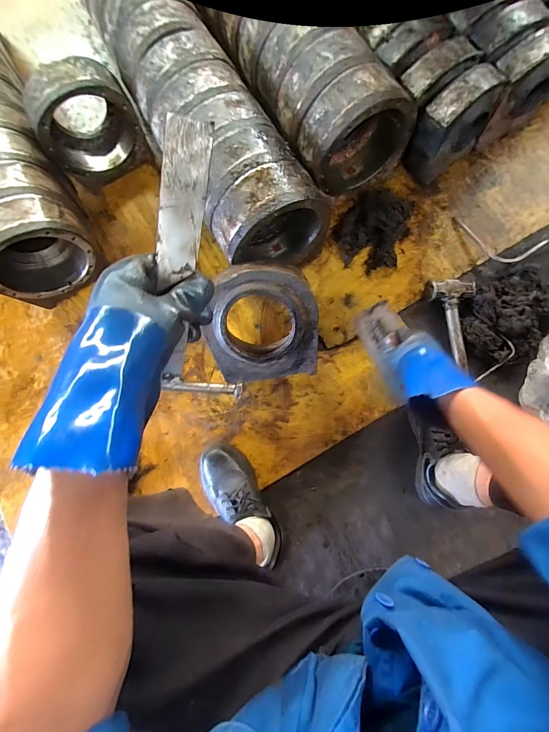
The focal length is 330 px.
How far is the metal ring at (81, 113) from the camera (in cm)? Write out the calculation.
Endpoints: (50, 62), (116, 178)
Actual size ≈ 31.6 cm
Apparent size = √((116 − 50)² + (178 − 62)²) = 133 px
Distance from the camera = focal length × actual size ÷ apparent size = 330 × 31.6 ÷ 133 = 78.4 cm
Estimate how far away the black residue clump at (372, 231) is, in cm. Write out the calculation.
Endpoints: (396, 193), (365, 273)
Actual size ≈ 20.5 cm
Apparent size = √((396 − 365)² + (273 − 193)²) = 86 px
Distance from the camera = focal length × actual size ÷ apparent size = 330 × 20.5 ÷ 86 = 78.7 cm
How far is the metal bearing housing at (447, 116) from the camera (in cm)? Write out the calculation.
Endpoints: (500, 73), (408, 171)
Actual size ≈ 30.2 cm
Apparent size = √((500 − 408)² + (171 − 73)²) = 134 px
Distance from the camera = focal length × actual size ÷ apparent size = 330 × 30.2 ÷ 134 = 74.4 cm
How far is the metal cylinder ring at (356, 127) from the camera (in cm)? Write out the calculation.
Endpoints: (309, 171), (405, 90)
Actual size ≈ 26.9 cm
Apparent size = √((405 − 309)² + (171 − 90)²) = 126 px
Distance from the camera = focal length × actual size ÷ apparent size = 330 × 26.9 ÷ 126 = 70.5 cm
